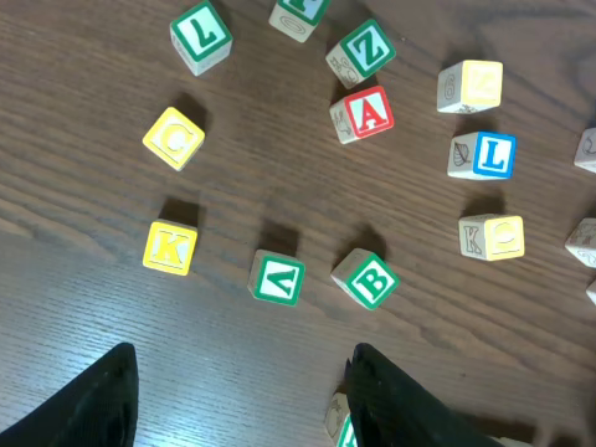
Is the closest approach of the TCP's axis to the yellow cube located at 175,135 within 2 cm? Return a boolean. -> False
Looking down the gripper's axis, how far ahead of the tips is the yellow cube located at 175,135? I need it in centimeters. -> Approx. 18.6 cm.
